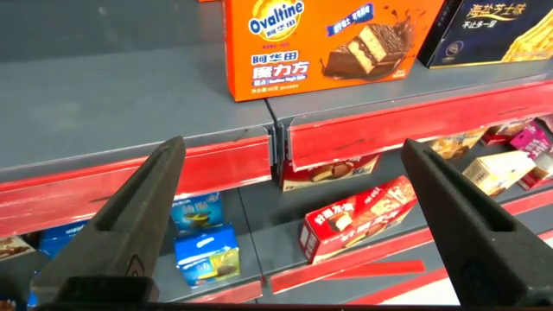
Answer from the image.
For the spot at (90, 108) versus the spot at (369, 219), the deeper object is the spot at (369, 219).
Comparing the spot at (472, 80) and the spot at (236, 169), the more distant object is the spot at (472, 80).
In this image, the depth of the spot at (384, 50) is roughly 246 mm.
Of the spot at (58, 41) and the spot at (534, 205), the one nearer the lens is the spot at (58, 41).
